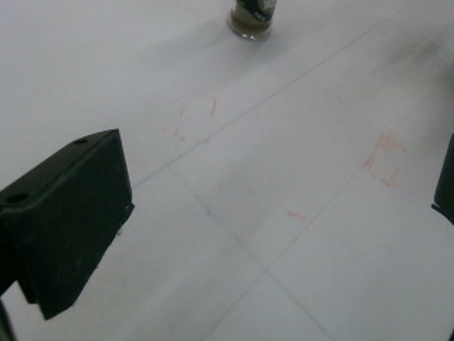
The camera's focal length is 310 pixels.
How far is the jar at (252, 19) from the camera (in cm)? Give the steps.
Physical size ≈ 3.6 cm
Endpoints: (230, 19), (271, 19)
Apparent size = 271 - 230 = 41 px
Depth = focal length · physical size / apparent size = 310 · 3.6 / 41 = 27.2 cm
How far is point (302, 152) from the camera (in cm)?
23.2
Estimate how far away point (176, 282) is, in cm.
16.9
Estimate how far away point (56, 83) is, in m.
0.21
